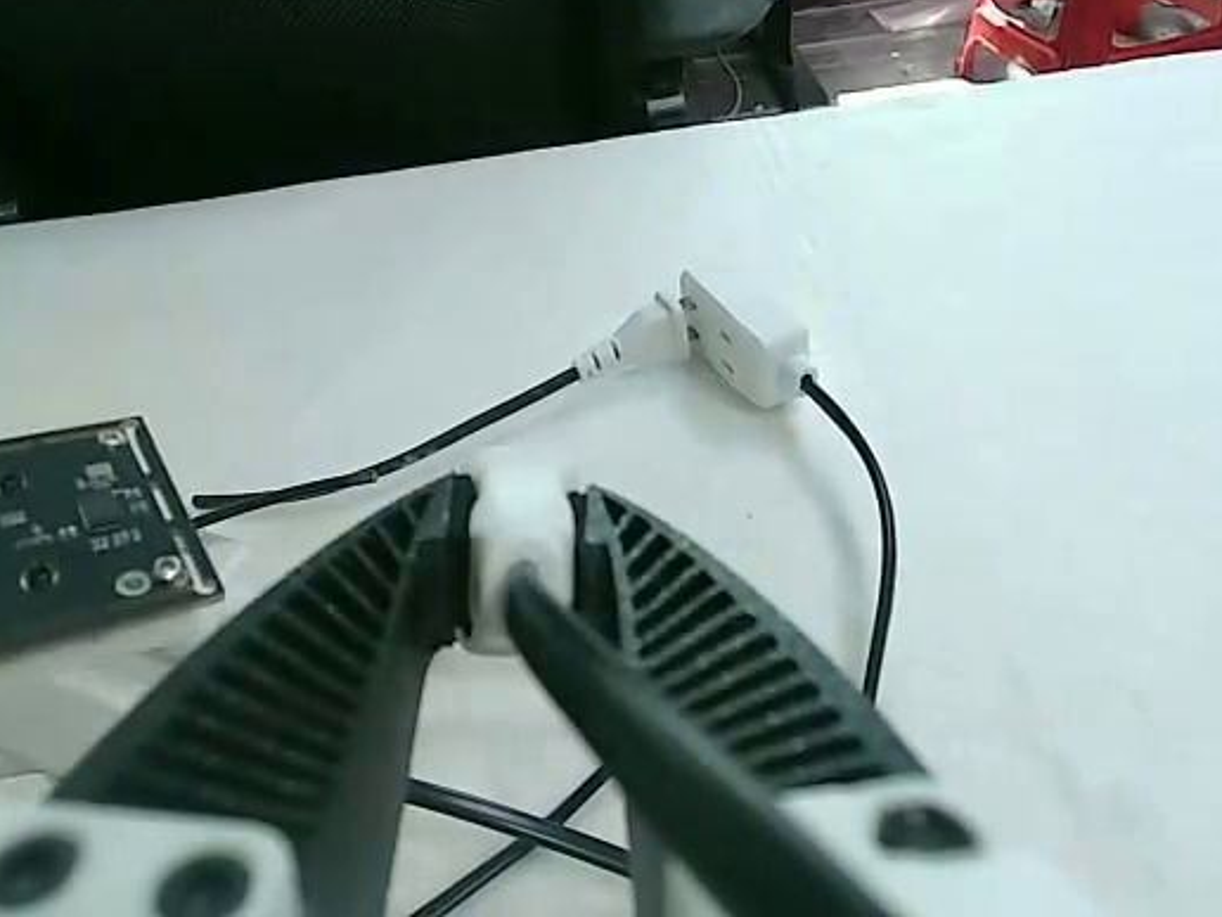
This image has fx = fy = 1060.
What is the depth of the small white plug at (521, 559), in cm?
12.6
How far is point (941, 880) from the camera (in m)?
0.070
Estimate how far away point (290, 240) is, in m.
0.458
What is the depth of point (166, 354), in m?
0.406
